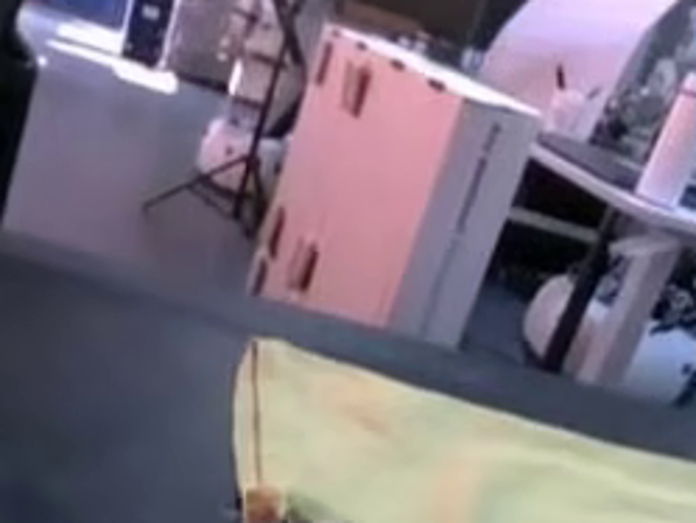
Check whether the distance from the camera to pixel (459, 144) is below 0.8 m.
no

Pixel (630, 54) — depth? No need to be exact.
2.3 m

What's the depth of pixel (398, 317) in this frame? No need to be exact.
1.2 m

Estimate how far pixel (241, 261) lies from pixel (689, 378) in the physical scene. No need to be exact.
1.5 m

